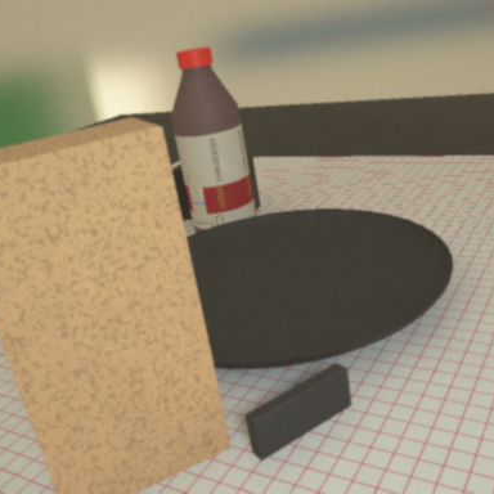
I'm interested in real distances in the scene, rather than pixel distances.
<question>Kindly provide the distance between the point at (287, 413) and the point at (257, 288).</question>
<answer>17 cm</answer>
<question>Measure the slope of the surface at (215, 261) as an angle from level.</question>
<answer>2 deg</answer>
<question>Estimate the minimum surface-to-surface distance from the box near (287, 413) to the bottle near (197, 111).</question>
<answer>26 cm</answer>
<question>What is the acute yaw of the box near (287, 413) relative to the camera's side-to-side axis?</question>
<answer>34 deg</answer>
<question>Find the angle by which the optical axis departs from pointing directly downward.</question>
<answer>68 deg</answer>
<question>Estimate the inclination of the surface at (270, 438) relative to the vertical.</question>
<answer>0 deg</answer>
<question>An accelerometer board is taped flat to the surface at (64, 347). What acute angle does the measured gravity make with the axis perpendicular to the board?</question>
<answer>90 deg</answer>
